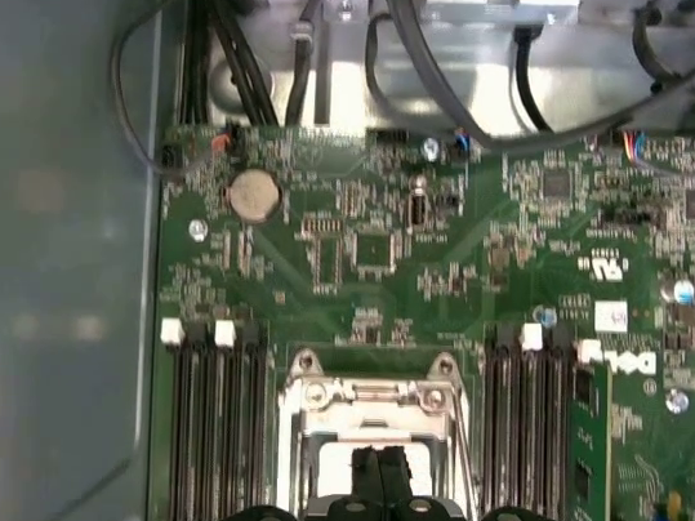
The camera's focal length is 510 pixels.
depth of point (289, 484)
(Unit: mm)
203
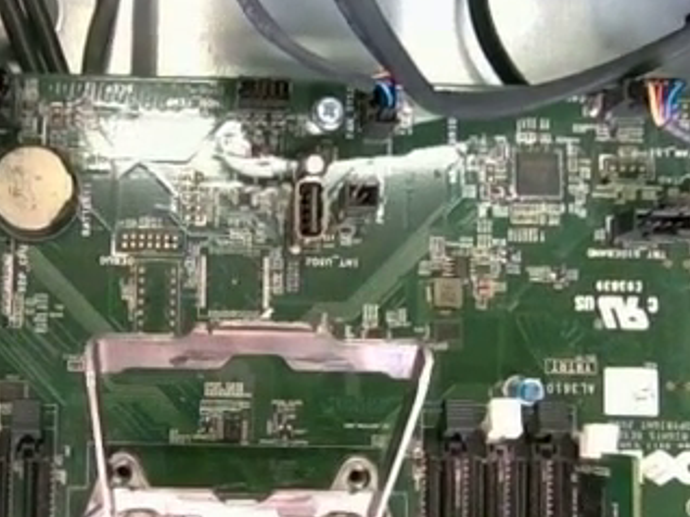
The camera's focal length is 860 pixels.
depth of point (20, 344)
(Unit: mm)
194
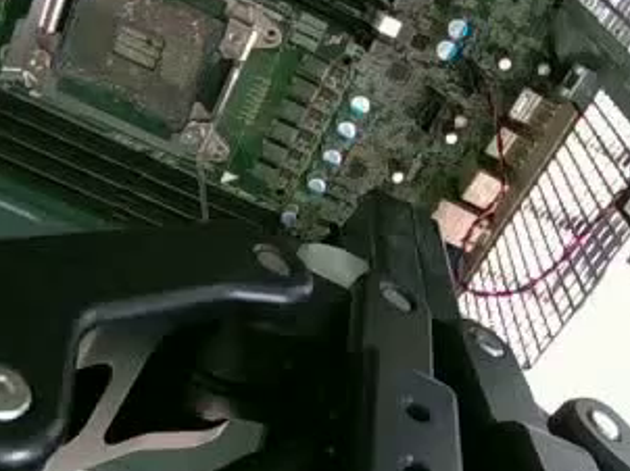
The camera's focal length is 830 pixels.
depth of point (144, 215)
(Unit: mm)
382
